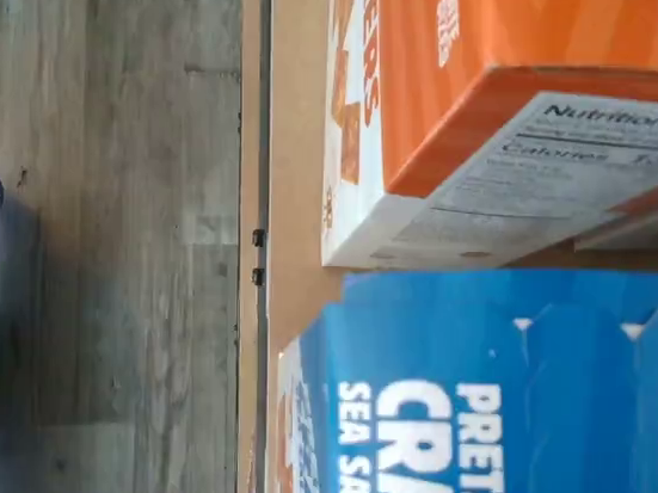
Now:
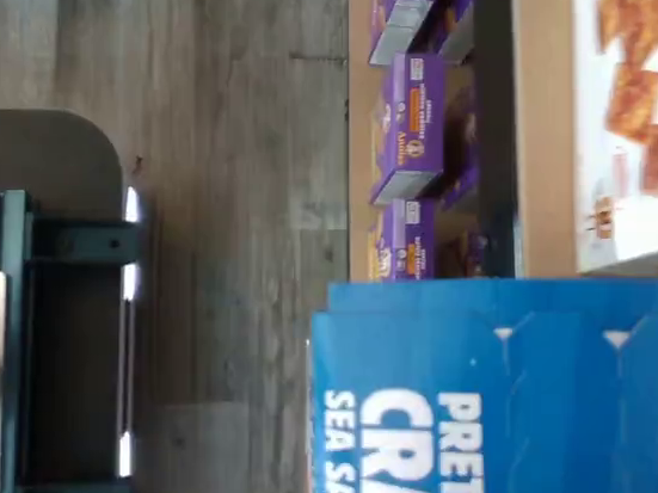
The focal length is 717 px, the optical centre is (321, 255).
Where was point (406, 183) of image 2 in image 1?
hidden
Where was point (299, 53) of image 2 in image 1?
[195, 66]
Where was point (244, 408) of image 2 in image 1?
[130, 429]
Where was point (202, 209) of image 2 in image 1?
[90, 223]
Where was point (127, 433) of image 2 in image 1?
out of view
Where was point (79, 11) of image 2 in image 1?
out of view
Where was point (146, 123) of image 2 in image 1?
[32, 134]
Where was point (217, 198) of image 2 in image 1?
[107, 212]
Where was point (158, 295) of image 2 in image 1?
[40, 312]
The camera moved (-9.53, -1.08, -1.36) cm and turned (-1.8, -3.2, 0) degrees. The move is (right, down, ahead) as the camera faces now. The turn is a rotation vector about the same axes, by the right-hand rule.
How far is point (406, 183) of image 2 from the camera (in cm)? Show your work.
In image 1: hidden, so can't triangulate
Estimated depth ≈ 85.8 cm
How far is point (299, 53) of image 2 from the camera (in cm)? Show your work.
In image 1: (195, 66)
Lens distortion: small
Corrected for the turn = (195, 66) rotated by (1.8, 3.2, 0) degrees = (235, 43)
Parallax in x = 235 - 299 = -64 px
Pixels from centre = 235 - 321 = -86 px
Depth = (focal length * move right - pixels from centre * move ahead) / parallax = (717 * (-9.53) - (-86) * (-1.36)) / (-64) = (-6833.01 - 116.96) / (-64) = -6949.97 / (-64) = 108.6 cm
